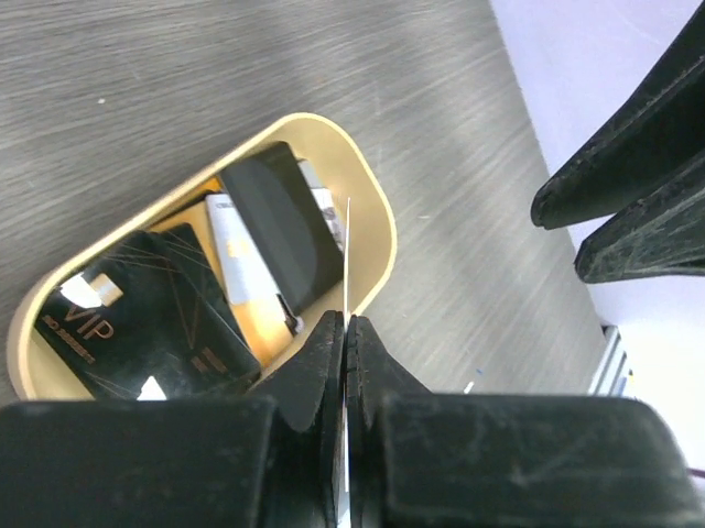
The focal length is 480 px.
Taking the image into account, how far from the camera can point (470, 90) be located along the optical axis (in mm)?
436

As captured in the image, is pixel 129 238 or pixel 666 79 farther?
pixel 129 238

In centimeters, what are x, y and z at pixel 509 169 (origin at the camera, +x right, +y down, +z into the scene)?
(15.5, -9.3, 46.9)

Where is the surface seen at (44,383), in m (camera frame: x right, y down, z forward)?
(-0.114, 0.044, 0.175)

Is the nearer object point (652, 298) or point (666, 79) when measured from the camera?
point (666, 79)

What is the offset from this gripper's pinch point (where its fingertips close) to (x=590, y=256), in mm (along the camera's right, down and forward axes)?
(66, -21, -23)

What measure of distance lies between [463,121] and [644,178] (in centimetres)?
29.2

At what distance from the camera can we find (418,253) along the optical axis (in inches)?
13.92

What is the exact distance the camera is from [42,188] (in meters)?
0.192

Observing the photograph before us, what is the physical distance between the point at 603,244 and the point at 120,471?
125 mm

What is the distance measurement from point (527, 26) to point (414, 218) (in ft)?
0.942

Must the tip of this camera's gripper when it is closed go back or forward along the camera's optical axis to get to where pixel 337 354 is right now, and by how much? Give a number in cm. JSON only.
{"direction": "back", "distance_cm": 4.4}

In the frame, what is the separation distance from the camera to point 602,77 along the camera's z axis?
1.566ft

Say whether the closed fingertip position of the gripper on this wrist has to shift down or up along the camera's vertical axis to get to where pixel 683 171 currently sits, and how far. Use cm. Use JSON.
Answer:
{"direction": "up", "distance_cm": 4.2}

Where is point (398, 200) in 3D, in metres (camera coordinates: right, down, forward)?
(0.033, -0.046, 0.345)

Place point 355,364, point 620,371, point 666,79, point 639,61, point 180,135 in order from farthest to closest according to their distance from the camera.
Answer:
point 620,371, point 639,61, point 180,135, point 666,79, point 355,364

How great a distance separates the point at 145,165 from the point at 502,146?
35.0 cm

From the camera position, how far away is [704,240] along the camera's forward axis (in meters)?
0.125

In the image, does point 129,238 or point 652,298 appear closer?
point 129,238

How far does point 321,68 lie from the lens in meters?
0.309

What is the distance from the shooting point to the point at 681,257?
12.8 cm

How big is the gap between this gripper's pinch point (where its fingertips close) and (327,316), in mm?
12

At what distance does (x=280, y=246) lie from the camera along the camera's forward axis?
250 millimetres

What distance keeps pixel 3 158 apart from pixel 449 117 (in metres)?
0.323

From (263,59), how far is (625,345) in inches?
23.11

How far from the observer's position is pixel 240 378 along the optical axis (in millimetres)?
222

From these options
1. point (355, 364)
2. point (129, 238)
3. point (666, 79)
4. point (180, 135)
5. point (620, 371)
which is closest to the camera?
point (355, 364)
